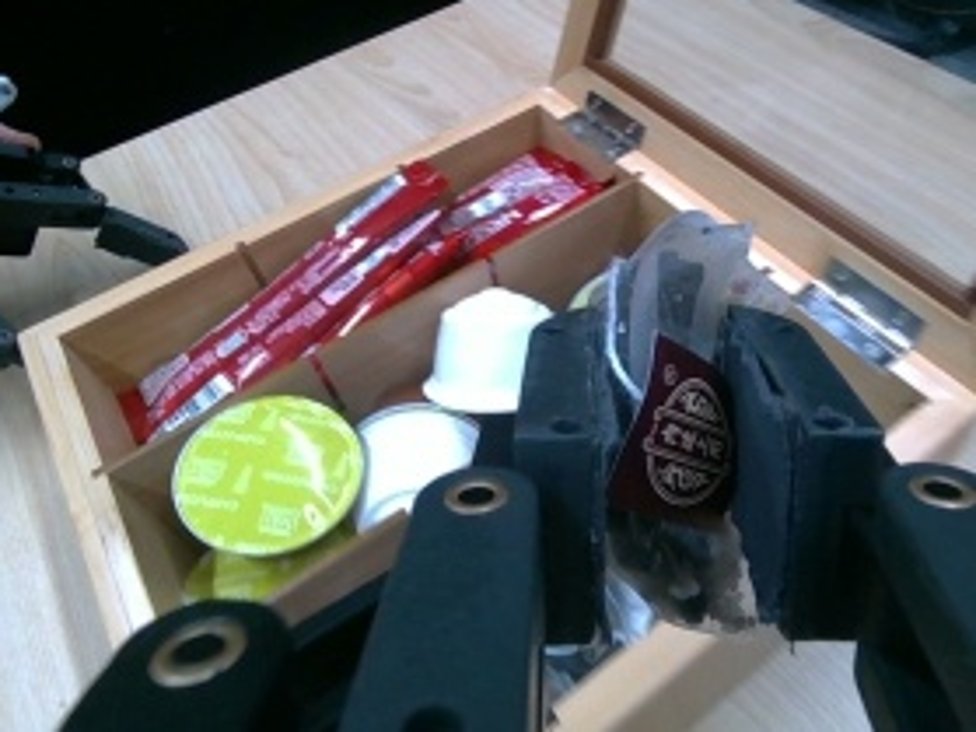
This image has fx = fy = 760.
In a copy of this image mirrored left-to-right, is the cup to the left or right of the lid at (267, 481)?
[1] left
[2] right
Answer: [1]
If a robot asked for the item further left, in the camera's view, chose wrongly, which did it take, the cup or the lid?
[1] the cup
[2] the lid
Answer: [1]
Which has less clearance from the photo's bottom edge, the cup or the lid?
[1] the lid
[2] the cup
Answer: [1]
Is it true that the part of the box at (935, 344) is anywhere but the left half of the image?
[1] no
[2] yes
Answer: [2]
